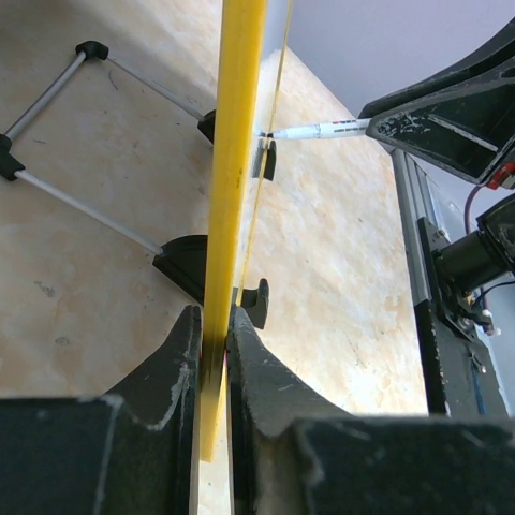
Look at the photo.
The white marker seen at (349, 128): nearer than 380 millimetres to the end effector's fingertips? Answer yes or no. yes
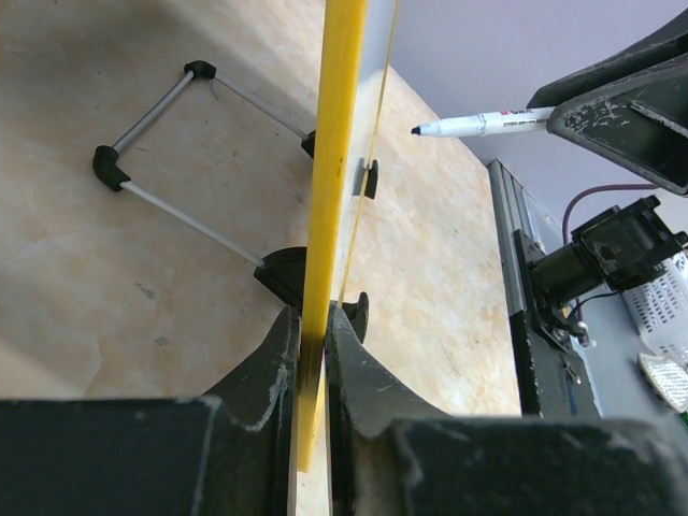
The white marker seen at (517, 120): nearer than 60 millimetres to the end effector's fingertips? Answer yes or no. no
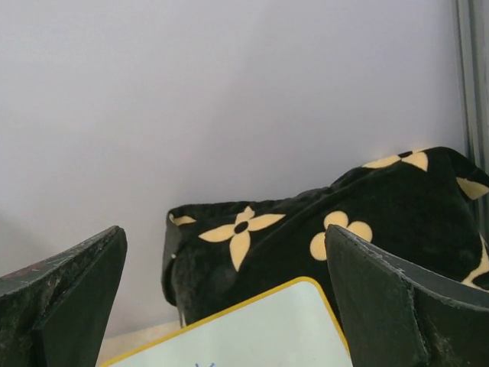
The whiteboard seen at (278, 330): nearer than 900 millimetres to the end effector's fingertips? Answer yes or no. yes
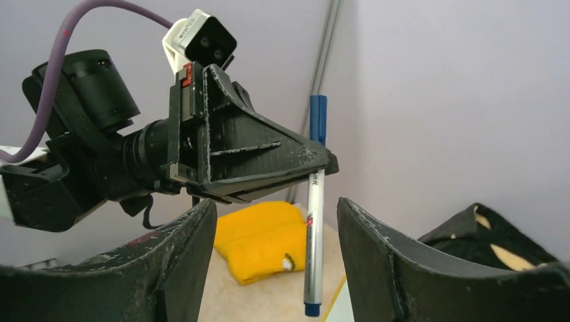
The marker seen at (317, 113): nearer than 200 millimetres to the end effector's fingertips? Answer yes or no. yes
